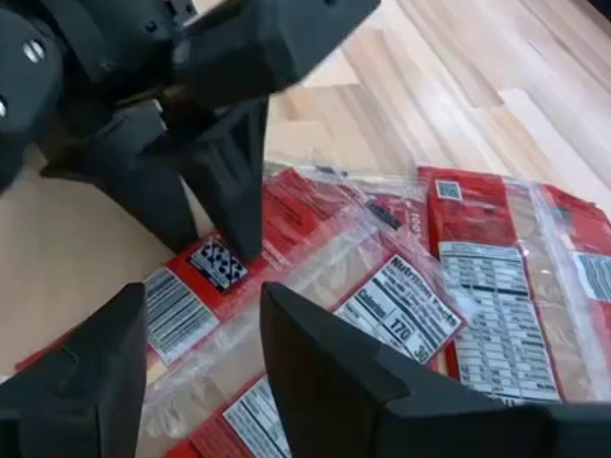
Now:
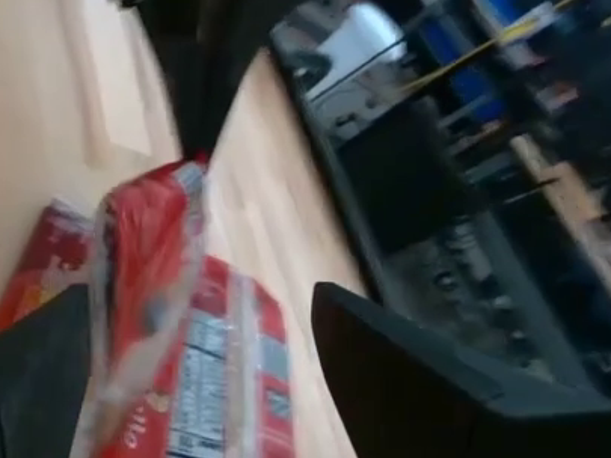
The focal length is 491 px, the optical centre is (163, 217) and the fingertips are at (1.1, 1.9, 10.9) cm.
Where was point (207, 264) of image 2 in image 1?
[467, 184]
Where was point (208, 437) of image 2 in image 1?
[536, 397]
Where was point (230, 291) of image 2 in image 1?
[513, 208]
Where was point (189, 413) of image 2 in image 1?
[500, 370]
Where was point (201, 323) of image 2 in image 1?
[480, 257]
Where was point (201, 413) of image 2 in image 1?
[517, 368]
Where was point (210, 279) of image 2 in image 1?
[479, 200]
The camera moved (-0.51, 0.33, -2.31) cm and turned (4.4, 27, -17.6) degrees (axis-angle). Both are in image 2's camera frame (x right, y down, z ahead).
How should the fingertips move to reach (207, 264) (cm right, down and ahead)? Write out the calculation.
Same point in image 1: (467, 184)
Lens distortion: small
Corrected for the turn = (467, 184) rotated by (-4.4, -27, 17.6) degrees = (198, 271)
Parallax in x = 198 - 207 = -9 px, too small to triangulate
Depth: about 34.0 cm
Right of the camera = (x - centre x) * depth / focal length = (207 - 163) * 34.0 / 491 = 3.0 cm
Down from the camera = (y - centre y) * depth / focal length = (264 - 217) * 34.0 / 491 = 3.3 cm
From the fingertips = (right, down, depth) - fingertips = (3.0, 3.3, 34.0) - (1.1, 1.9, 10.9) = (1.9, 1.4, 23.1) cm
Between the fingers? no
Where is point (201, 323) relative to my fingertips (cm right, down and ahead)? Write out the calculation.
Same point in image 1: (480, 257)
Lens distortion: small, but the parallax is too slight for a reliable depth
Depth: about 30.9 cm
Right of the camera = (x - centre x) * depth / focal length = (201 - 163) * 30.9 / 491 = 2.4 cm
Down from the camera = (y - centre y) * depth / focal length = (323 - 217) * 30.9 / 491 = 6.7 cm
From the fingertips = (right, down, depth) - fingertips = (2.4, 6.7, 30.9) - (1.1, 1.9, 10.9) = (1.3, 4.8, 20.0) cm
Between the fingers? no
